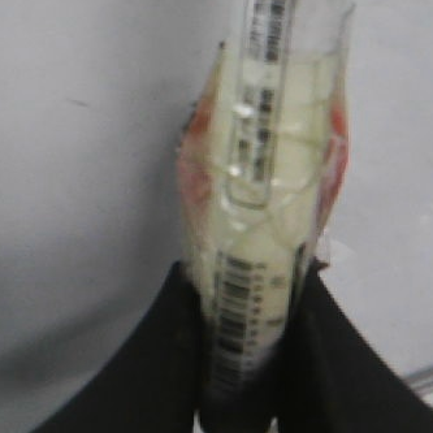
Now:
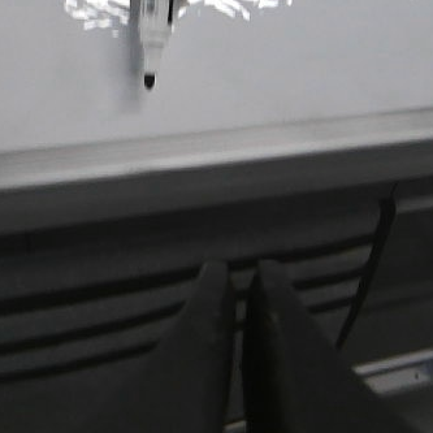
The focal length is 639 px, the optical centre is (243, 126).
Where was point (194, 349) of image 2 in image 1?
on the gripper
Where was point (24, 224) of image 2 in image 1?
out of view
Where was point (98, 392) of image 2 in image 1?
out of view
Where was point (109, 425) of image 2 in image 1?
on the gripper
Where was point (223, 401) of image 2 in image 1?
on the gripper
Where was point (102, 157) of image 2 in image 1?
out of view
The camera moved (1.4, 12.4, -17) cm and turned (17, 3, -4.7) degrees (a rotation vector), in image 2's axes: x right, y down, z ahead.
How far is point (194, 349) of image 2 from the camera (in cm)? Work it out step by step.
In image 1: it moves with the camera, so can't triangulate
Estimated depth ≈ 8.3 cm
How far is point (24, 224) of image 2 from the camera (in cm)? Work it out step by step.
In image 1: out of view, so can't triangulate
Estimated depth ≈ 31.8 cm
